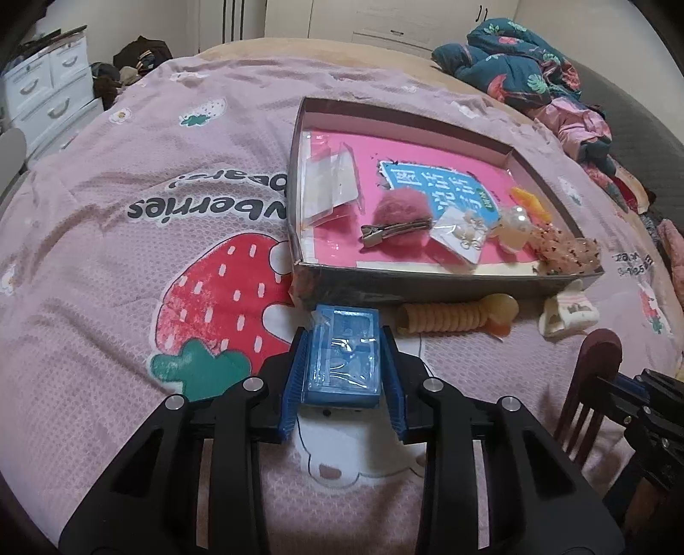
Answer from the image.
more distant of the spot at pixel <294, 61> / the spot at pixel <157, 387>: the spot at pixel <294, 61>
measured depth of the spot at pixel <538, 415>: 11.6 centimeters
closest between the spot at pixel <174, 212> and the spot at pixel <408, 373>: the spot at pixel <408, 373>
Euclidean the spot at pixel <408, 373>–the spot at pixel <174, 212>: 18.4 centimeters
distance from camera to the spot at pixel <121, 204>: 15.6 centimeters
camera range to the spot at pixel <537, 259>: 20.6 centimeters
